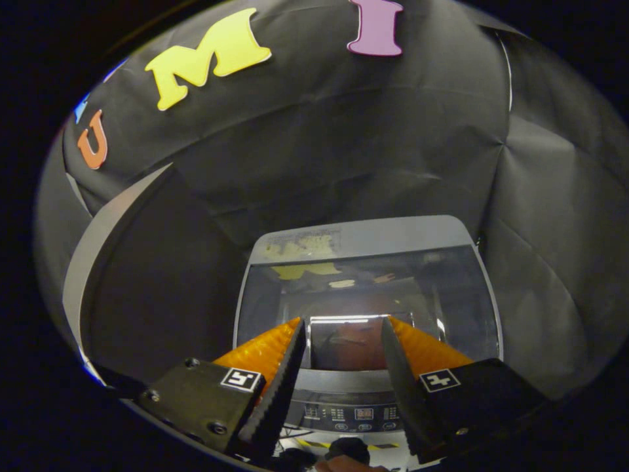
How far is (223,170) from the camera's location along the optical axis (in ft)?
1.930

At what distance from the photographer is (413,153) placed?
1.750 ft

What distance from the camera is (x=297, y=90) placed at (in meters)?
0.409

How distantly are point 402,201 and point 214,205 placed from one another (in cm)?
65.3

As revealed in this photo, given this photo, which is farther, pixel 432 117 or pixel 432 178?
pixel 432 178

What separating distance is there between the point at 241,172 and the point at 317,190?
0.827ft

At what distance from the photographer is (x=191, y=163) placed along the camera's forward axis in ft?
1.832

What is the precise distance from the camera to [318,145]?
0.543 metres

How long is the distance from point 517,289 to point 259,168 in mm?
906

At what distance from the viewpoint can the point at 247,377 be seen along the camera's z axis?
0.224 ft

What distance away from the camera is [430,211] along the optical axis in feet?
2.086

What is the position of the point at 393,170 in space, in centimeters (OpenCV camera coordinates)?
(23.6, -23.3, 58.9)

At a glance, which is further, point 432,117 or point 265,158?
point 265,158

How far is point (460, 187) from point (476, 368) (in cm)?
65.9

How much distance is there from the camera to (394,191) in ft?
2.095

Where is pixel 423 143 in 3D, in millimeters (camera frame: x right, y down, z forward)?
(304, -313, 498)

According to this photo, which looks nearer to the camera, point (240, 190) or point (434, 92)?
point (434, 92)

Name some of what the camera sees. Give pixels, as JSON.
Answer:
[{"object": "washing machine", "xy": [369, 239]}, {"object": "control panel", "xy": [356, 413]}]
